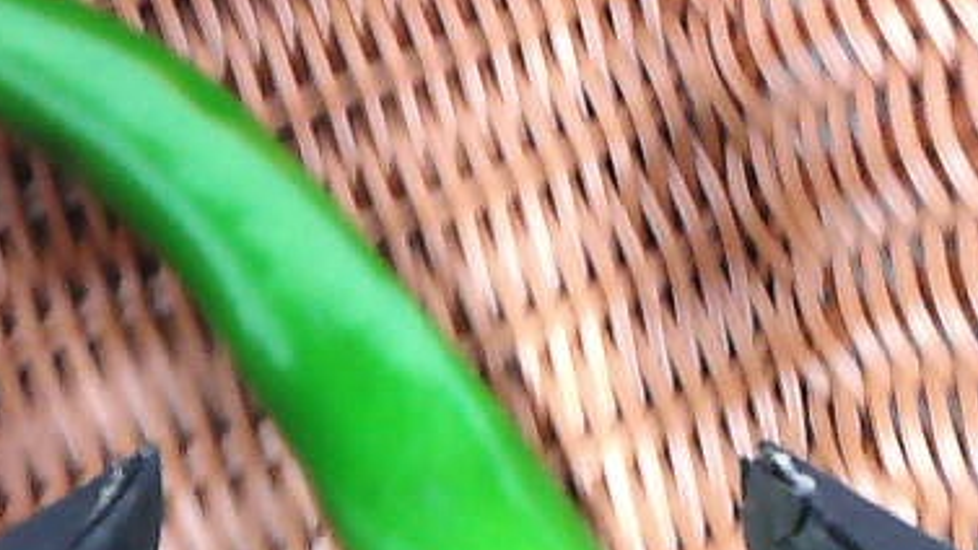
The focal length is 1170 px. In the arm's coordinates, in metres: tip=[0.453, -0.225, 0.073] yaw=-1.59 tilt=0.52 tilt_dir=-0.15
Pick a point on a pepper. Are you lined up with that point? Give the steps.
Pepper: at (310, 310)
Going straight down, the gripper lands at: (450, 481)
Offset right in the image: about -0.017 m
Offset up in the image: about 0.022 m
Image right, in the arm's axes = (cos(yaw), sin(yaw)) = (cos(-1.59), sin(-1.59)) = (-0.019, -1.000)
Image up, in the arm's axes = (-sin(yaw), cos(yaw)) = (1.000, -0.019)
Move = offset right * image right + offset up * image up = -0.017 * (-0.019, -1.000) + 0.022 * (1.000, -0.019) = (0.022, 0.017) m
Target = tip + move = (0.453, -0.225) + (0.022, 0.017) = (0.475, -0.208) m
Distance to move = sqrt(0.022^2 + 0.017^2) = 0.028 m
Lined up (within 0.02 m)? 0.028 >= 0.02, so no
